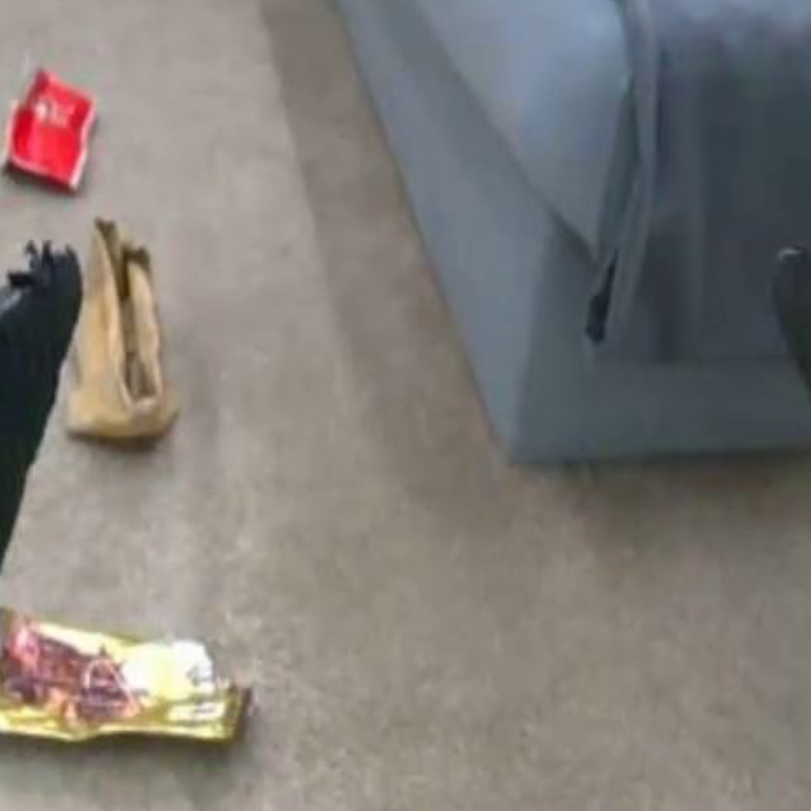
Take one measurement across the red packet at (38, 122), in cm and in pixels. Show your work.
Physical span ≈ 8.7 cm
Endpoints: (10, 113), (88, 139)
Apparent span = √((88 - 10)² + (139 - 113)²) = 82 px
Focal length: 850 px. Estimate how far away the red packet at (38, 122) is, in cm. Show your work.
Distance = focal length · physical span / apparent span = 850 · 8.7 / 82 = 90.2 cm
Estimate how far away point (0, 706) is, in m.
0.488
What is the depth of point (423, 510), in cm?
64.8
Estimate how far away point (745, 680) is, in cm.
56.8
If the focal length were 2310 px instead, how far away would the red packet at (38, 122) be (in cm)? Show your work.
Distance = focal length · physical span / apparent span = 2310 · 8.7 / 82 = 245.1 cm
